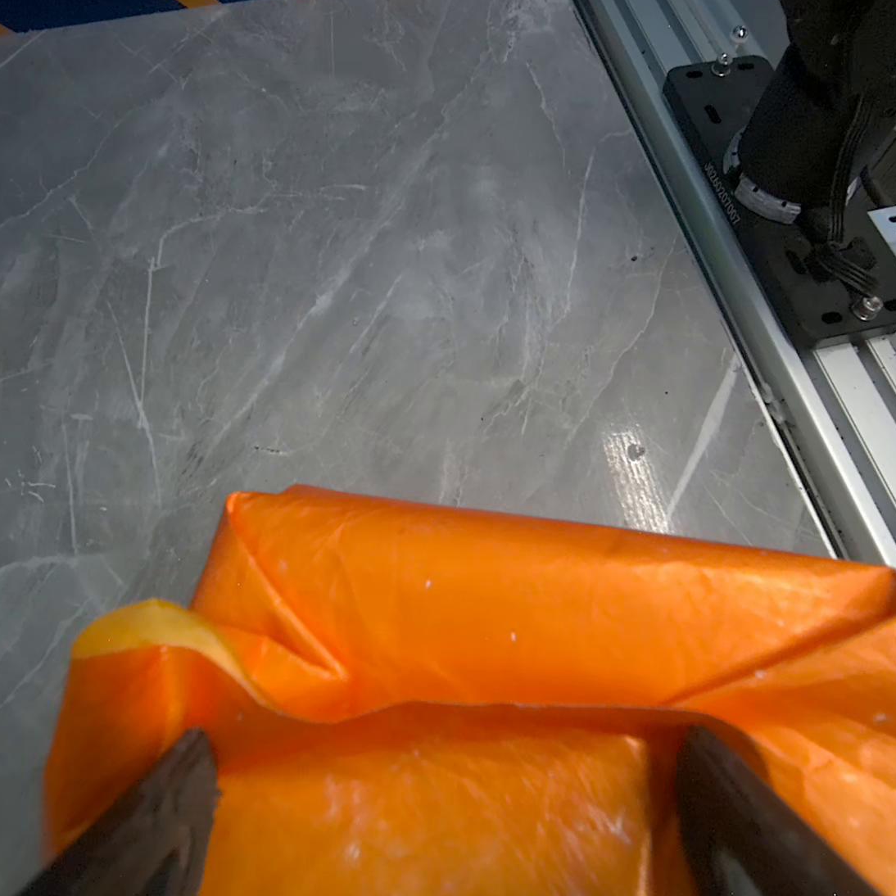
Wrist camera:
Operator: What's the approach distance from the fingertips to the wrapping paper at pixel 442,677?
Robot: 1.3 cm
